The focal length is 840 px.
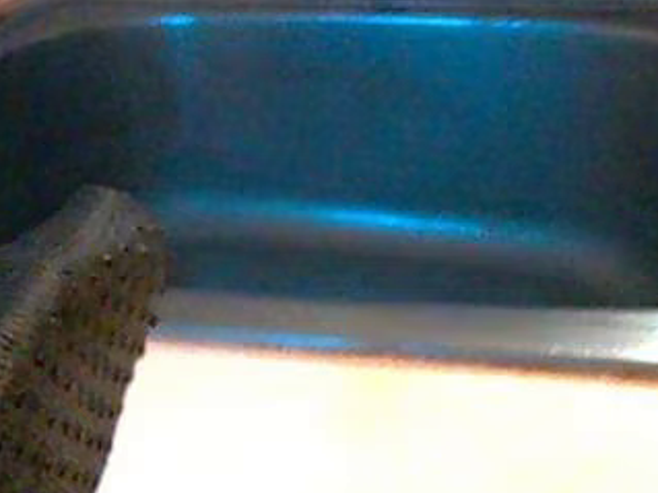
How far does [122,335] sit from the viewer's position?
90 millimetres

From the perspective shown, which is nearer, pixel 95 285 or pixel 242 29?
pixel 95 285

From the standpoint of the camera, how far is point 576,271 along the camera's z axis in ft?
1.913

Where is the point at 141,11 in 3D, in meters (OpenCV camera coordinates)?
(-0.139, -0.174, 0.604)

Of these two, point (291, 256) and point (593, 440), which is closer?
point (593, 440)

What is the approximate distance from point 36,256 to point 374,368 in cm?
15.3

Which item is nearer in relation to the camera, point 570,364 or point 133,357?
point 133,357

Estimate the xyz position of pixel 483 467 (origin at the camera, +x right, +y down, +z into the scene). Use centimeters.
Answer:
(3.6, 5.0, 19.4)

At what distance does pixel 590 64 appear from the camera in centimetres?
53.5

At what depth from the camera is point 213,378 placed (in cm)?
22.7

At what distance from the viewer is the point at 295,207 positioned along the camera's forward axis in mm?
643

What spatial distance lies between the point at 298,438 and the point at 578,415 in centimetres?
6.9

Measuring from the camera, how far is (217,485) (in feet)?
0.641

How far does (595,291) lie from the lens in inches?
22.35

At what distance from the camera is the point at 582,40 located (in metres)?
0.533

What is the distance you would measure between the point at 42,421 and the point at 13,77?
52.0 cm

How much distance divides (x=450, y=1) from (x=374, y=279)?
0.682 ft
